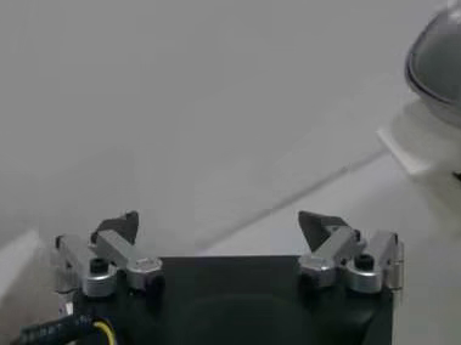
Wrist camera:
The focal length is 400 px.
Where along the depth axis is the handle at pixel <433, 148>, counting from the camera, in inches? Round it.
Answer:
10 inches
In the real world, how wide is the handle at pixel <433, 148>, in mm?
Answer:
42 millimeters
